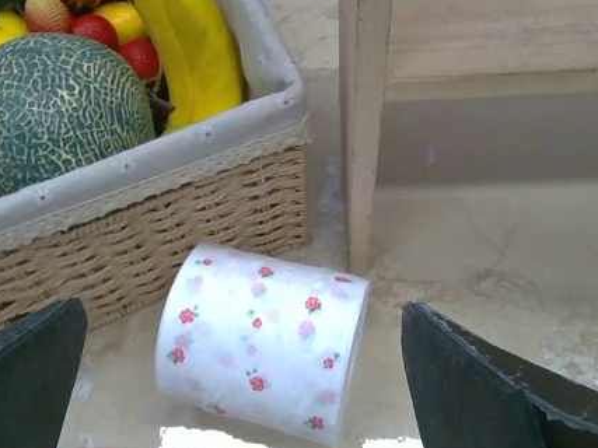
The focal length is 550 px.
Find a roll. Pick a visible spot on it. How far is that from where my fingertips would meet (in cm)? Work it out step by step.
Where the fingertips would meet: pixel (240, 317), depth ≈ 14.8 cm
Roll: pixel (259, 333), depth ≈ 31.7 cm
Forward = object depth - fingertip depth = 31.7 - 14.8 = 16.9 cm
Right of the fingertips ≈ 0.2 cm
Down from the fingertips ≈ 3.7 cm
Distance = √(forward² + right² + down²) = √(16.9² + 0.2² + 3.7²) = 17.3 cm
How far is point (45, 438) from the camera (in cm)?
12.2
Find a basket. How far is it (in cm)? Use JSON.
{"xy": [104, 233], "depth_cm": 35.0}
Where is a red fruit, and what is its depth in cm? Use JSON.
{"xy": [139, 53], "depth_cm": 44.7}
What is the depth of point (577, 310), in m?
0.408
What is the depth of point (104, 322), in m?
0.439
